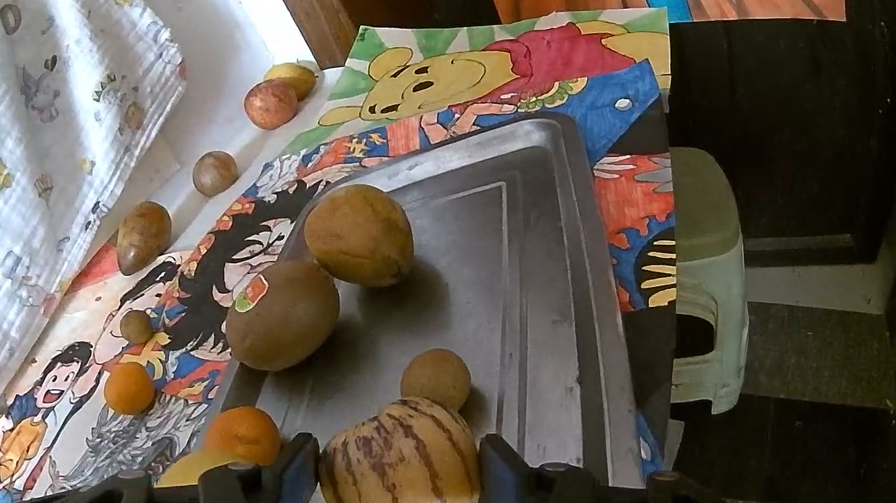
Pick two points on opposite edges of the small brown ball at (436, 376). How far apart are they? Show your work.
Actual size ~ 2.7 cm
Edges: (405, 367), (471, 386)
Size in the image = sqrt((471 - 405)**2 + (386 - 367)**2) = 69 px
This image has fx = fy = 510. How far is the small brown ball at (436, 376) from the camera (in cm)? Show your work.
Distance = focal length * actual size / size in the image = 510 * 2.7 / 69 = 20.0 cm
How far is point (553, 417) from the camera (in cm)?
17.8
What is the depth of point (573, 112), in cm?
28.8
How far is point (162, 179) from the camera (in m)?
0.52
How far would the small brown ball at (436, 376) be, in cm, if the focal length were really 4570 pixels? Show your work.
Distance = focal length * actual size / size in the image = 4570 * 2.7 / 69 = 178.8 cm
